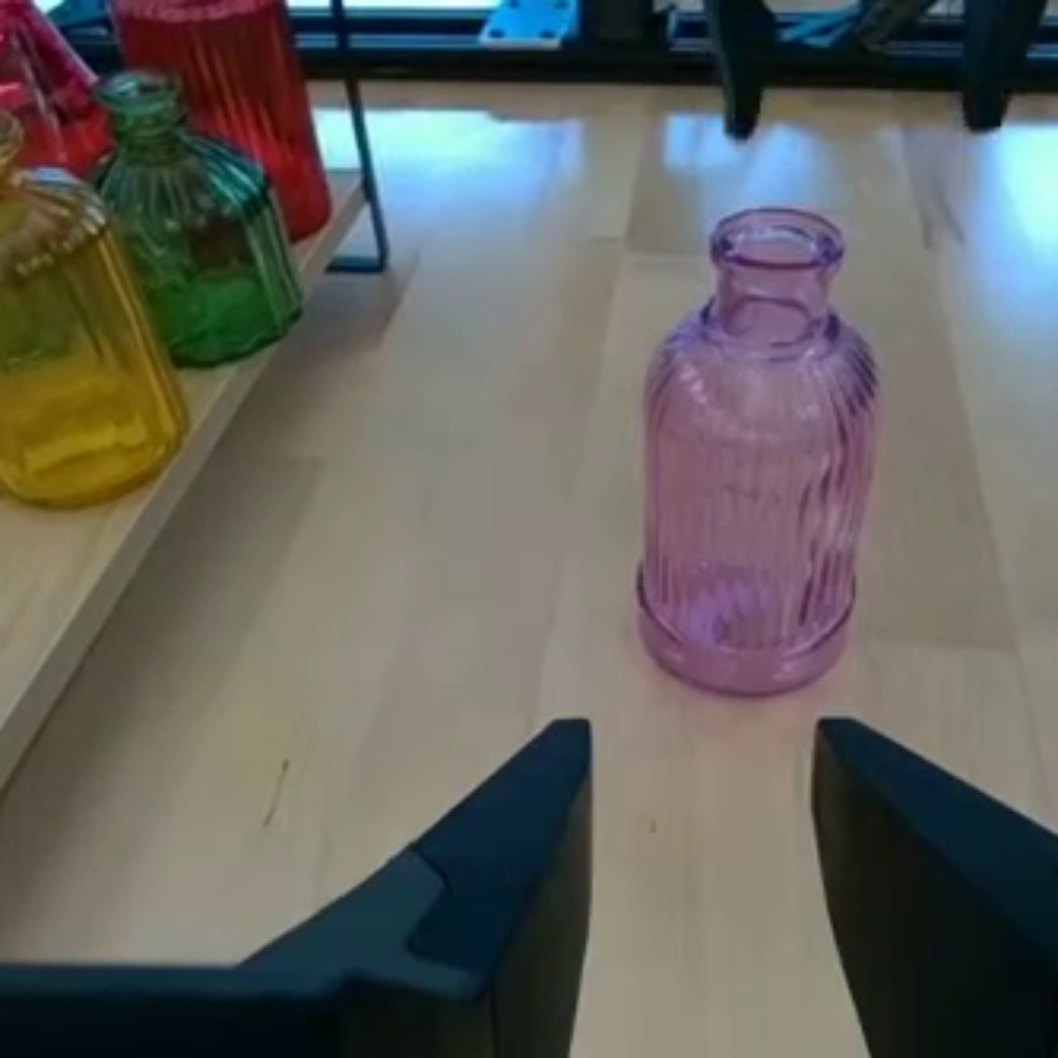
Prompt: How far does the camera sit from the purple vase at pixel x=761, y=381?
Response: ~24.1 centimeters.

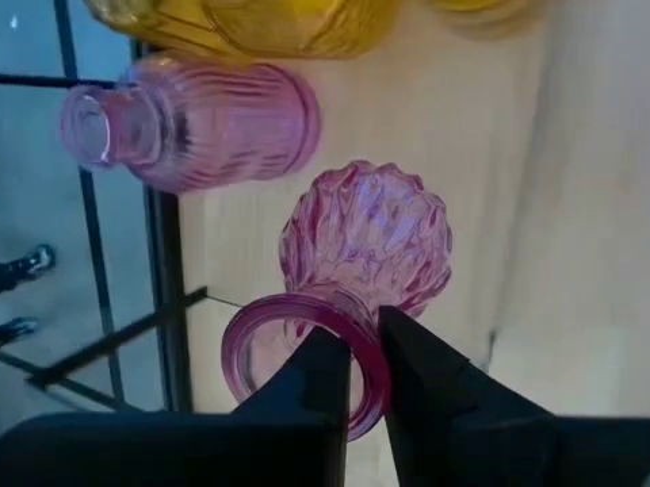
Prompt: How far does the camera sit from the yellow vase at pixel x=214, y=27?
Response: ~17.8 centimeters.

